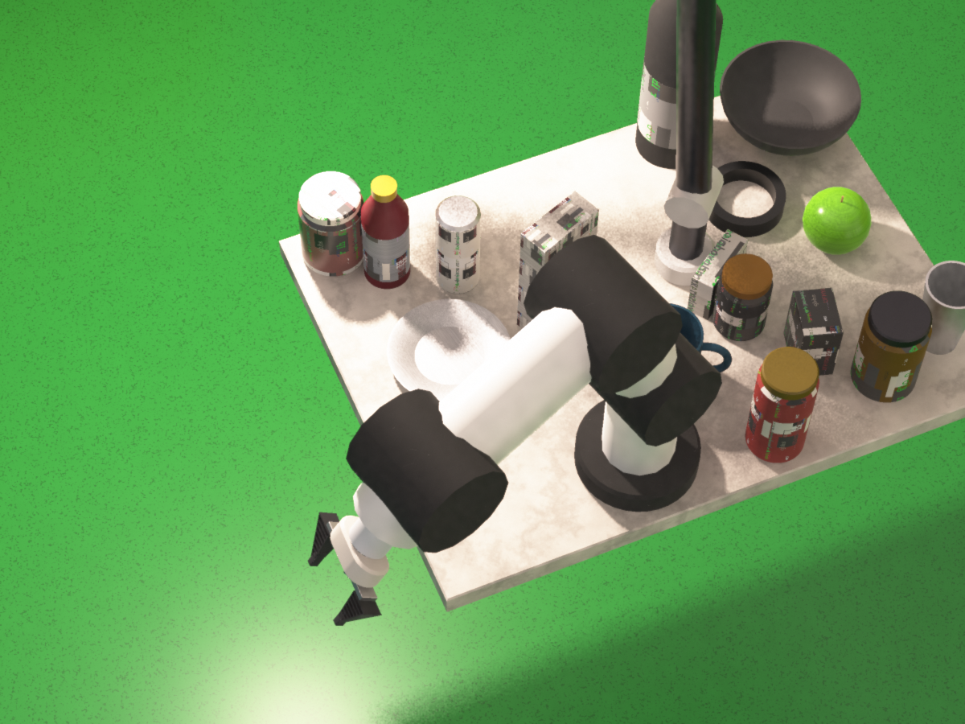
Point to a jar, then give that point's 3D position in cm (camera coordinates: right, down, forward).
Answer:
(743, 297), at (30.3, -7.5, 260.5)

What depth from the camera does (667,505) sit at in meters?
2.55

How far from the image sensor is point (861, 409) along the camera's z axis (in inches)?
103.65

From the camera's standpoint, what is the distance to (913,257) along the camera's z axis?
9.038 ft

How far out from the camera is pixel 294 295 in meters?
3.64

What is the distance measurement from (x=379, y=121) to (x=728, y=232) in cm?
127.6

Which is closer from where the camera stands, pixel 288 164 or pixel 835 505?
pixel 835 505

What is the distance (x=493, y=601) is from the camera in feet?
10.97

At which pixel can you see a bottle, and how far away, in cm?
(385, 235), 262.7 cm

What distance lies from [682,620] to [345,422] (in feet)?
2.02

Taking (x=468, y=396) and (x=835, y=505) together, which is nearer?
(x=468, y=396)

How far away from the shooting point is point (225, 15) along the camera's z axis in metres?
3.97

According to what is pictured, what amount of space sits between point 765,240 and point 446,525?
2.545 feet

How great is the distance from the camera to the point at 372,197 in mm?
2608

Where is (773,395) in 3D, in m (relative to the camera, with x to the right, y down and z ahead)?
(0.322, 0.037, 2.482)

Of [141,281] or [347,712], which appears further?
[141,281]

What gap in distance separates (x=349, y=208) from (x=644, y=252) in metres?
0.38

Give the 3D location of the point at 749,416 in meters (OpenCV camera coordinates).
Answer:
(0.305, 0.062, 2.562)

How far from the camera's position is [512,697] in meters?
3.26
